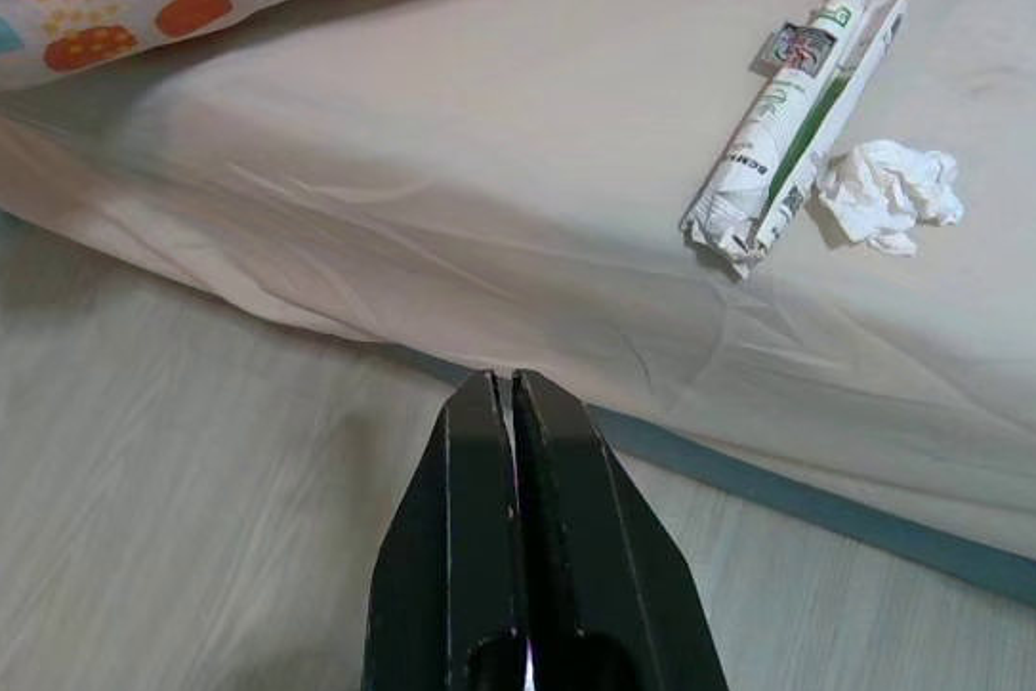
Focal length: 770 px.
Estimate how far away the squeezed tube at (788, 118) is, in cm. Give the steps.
Physical size ~ 3.5 cm
Edges: (754, 100), (833, 142)
Apparent size = sqrt((833 - 754)**2 + (142 - 100)**2) = 89 px
Depth = focal length * physical size / apparent size = 770 * 3.5 / 89 = 30.3 cm
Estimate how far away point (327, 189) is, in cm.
36.4
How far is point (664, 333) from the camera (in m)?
0.347
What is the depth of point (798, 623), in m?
0.644
